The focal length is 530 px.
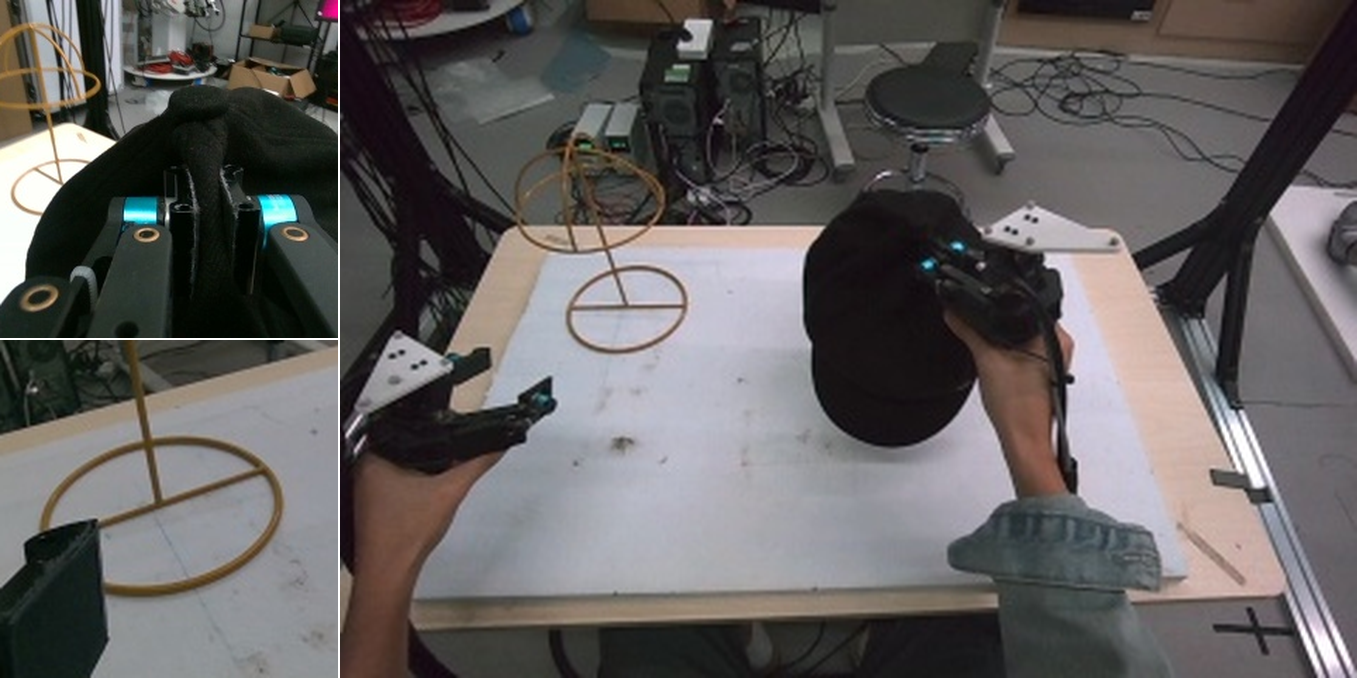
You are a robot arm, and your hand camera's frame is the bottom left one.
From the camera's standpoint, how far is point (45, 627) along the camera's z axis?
8.0 centimetres

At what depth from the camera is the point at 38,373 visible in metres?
1.686

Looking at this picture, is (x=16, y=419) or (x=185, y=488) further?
(x=16, y=419)

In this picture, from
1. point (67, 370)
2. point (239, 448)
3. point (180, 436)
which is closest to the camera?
point (239, 448)

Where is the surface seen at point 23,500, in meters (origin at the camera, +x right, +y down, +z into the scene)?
(-0.102, -0.006, 0.397)

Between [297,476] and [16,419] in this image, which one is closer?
[297,476]

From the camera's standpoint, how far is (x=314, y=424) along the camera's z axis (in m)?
0.420

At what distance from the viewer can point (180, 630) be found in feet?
0.928

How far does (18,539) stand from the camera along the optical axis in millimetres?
364

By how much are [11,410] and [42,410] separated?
0.153 m

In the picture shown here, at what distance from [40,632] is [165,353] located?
219.9cm

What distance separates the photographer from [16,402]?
5.087ft

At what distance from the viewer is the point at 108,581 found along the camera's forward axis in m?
0.319

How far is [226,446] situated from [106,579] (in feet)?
0.477

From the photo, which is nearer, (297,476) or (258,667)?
(258,667)

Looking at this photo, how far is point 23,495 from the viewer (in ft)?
1.315

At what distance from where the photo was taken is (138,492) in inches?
15.10

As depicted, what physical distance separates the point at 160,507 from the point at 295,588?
115mm

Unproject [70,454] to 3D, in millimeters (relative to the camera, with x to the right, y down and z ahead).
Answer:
(-77, -43, 437)

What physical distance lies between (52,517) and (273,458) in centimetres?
16.2

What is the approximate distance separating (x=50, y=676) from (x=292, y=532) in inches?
10.46

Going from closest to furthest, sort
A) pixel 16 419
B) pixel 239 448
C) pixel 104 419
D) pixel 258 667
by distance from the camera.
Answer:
pixel 258 667 → pixel 239 448 → pixel 104 419 → pixel 16 419

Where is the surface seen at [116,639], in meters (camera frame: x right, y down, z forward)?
(-0.027, 0.070, 0.285)
